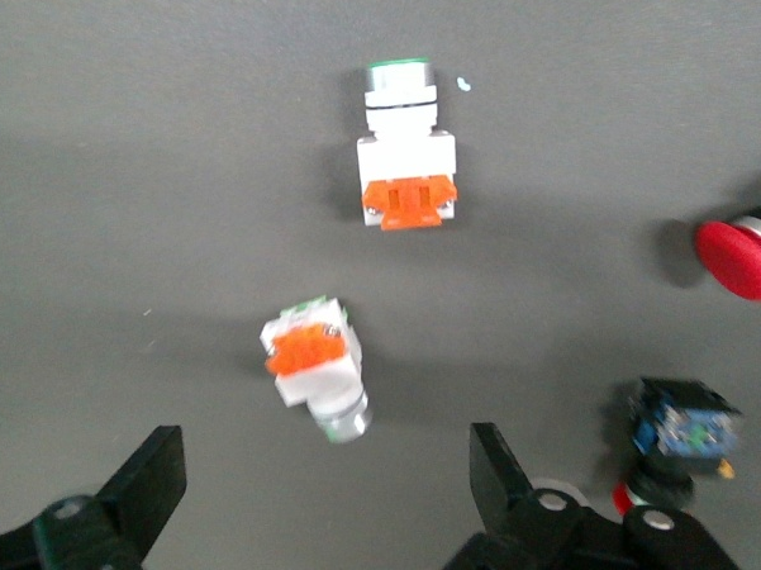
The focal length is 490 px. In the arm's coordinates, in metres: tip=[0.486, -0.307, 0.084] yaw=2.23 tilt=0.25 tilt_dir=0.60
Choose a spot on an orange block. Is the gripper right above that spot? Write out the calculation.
Orange block: at (408, 202)
Spot straight below the gripper: (338, 363)
Gap right in the picture: about 0.031 m
Gap up in the picture: about 0.074 m
Picture right, in the arm's axes = (cos(yaw), sin(yaw)) = (cos(2.23), sin(2.23)) = (-0.612, 0.790)
Picture up, in the arm's axes = (-sin(yaw), cos(yaw)) = (-0.790, -0.612)
Move = gap right * picture right + gap up * picture up = 0.031 * (-0.612, 0.790) + 0.074 * (-0.790, -0.612) = (-0.077, -0.021) m
Goal = tip + move = (0.486, -0.307) + (-0.077, -0.021) = (0.409, -0.328) m
Distance to move = sqrt((-0.077)^2 + (-0.021)^2) = 0.080 m
Lined up (within 0.02 m)? 0.080 >= 0.02, so no
